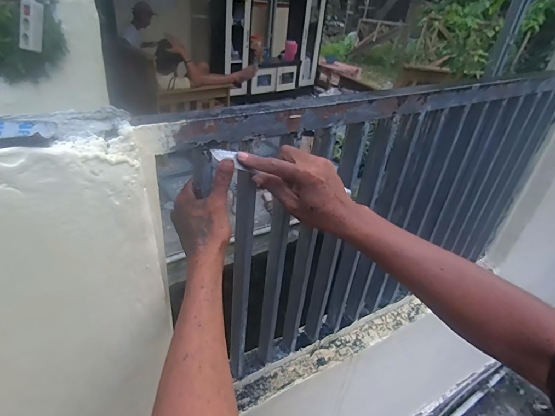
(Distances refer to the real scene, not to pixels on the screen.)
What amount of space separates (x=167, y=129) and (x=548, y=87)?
34.00 inches

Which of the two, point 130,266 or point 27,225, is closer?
point 27,225

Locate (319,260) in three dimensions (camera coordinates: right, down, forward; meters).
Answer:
(0.082, 0.107, 0.709)

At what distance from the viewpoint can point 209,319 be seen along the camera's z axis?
34.2 centimetres

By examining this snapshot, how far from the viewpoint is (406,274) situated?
1.380ft

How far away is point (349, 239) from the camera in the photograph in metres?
0.440

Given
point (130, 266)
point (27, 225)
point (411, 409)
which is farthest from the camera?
point (411, 409)

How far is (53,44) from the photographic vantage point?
1067 millimetres

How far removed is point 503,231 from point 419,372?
0.916m

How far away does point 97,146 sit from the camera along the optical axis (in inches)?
11.45

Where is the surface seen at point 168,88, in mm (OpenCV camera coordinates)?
(-838, -916, 2558)

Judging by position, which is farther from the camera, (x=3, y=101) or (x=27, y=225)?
(x=3, y=101)

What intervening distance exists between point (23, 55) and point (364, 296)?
1.285m

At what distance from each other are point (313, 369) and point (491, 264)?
76.7 centimetres

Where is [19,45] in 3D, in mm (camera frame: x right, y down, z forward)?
(-824, -521, 1023)

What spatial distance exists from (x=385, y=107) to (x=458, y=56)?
94.82 inches

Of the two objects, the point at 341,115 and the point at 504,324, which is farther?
the point at 341,115

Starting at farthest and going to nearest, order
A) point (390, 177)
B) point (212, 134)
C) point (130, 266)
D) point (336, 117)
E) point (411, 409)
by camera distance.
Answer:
point (411, 409)
point (390, 177)
point (336, 117)
point (212, 134)
point (130, 266)

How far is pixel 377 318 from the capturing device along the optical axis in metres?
0.944

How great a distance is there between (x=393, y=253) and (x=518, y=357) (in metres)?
0.153

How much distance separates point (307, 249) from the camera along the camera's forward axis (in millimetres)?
641

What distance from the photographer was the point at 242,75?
274.8 centimetres

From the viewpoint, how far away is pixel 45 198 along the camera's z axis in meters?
0.272
